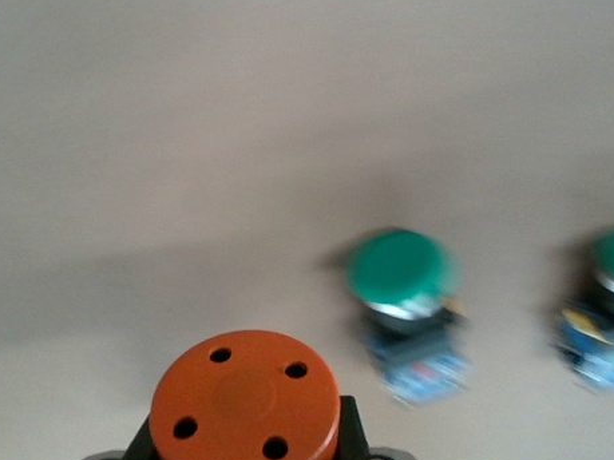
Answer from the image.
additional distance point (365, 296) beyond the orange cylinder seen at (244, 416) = 8.0 cm
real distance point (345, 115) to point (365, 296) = 6.9 cm
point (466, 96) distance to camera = 18.5 cm
